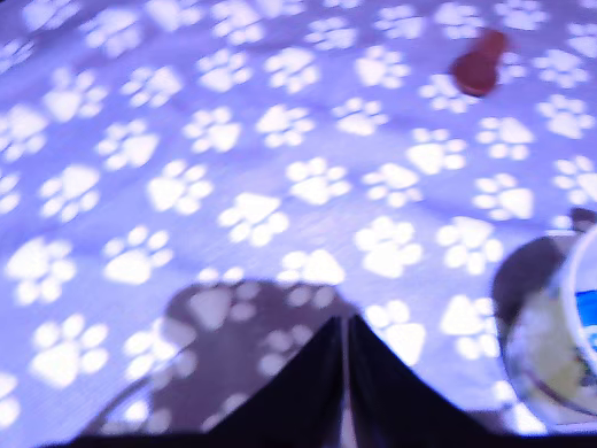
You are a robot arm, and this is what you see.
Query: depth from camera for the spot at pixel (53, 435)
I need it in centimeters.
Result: 22.9 cm.
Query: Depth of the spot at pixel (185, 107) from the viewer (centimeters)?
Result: 30.9 cm.
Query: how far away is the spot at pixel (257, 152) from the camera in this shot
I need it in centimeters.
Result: 29.5 cm.
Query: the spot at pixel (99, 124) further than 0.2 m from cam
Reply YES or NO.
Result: YES.
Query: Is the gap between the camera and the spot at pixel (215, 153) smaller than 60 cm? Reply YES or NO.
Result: YES.
